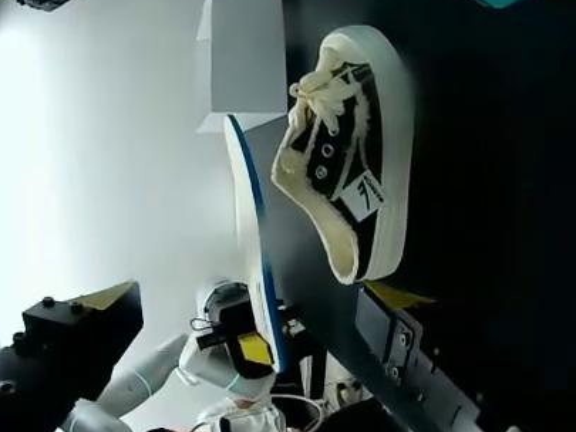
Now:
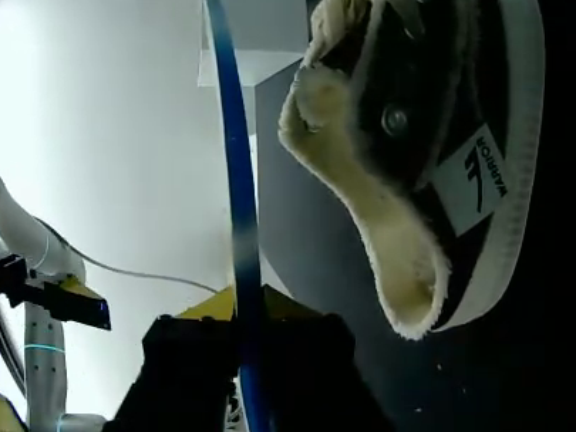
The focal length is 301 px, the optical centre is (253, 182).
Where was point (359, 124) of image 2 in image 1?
[306, 175]
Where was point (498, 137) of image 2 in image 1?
[376, 174]
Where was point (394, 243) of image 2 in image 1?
[336, 234]
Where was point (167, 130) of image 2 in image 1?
[160, 167]
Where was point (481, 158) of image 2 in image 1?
[366, 185]
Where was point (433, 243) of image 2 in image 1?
[348, 227]
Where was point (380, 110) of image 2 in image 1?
[315, 168]
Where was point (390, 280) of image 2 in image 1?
[333, 252]
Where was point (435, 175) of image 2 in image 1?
[342, 193]
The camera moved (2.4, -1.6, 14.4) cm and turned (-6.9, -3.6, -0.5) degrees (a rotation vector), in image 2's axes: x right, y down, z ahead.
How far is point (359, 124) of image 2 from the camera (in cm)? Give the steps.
In image 1: (306, 175)
Lens distortion: too large to triangulate
Depth ≈ 8.7 cm
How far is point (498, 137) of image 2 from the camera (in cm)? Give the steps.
In image 1: (376, 174)
Lens distortion: too large to triangulate
Depth ≈ 8.6 cm
